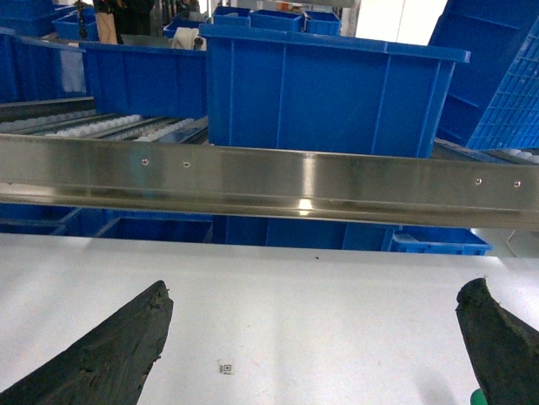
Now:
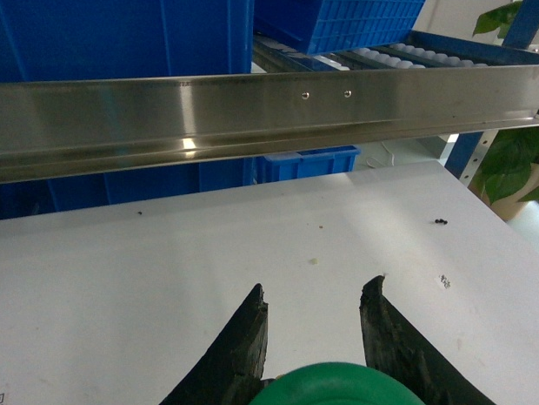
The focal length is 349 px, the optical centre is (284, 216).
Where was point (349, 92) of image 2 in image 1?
[518, 183]
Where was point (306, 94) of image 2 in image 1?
[479, 180]
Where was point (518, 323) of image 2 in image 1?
out of view
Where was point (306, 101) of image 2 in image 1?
[478, 186]
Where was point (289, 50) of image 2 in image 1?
[455, 145]
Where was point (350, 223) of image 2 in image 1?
[508, 302]
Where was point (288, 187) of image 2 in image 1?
[442, 260]
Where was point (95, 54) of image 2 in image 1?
[326, 136]
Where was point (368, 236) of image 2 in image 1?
[527, 317]
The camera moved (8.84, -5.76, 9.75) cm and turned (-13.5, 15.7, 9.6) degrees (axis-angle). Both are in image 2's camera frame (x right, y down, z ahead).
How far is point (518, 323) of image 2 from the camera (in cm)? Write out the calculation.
Same point in image 1: out of view, so can't triangulate
Estimated depth ≈ 39.1 cm
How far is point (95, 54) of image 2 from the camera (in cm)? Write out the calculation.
Same point in image 1: (326, 136)
Lens distortion: small
Without the rotation = (326, 136) rotated by (13.5, -15.7, -9.6) degrees = (206, 43)
Parallax in x = 206 − 95 = 111 px
Pixels from centre = 206 − 284 = -78 px
Depth = (focal length × move right − pixels from centre × move ahead) / parallax = (349 × 8.84 − (-78) × 9.75) / 111 = (3085.16 − (-760.5)) / 111 = 3845.66 / 111 = 34.6 cm
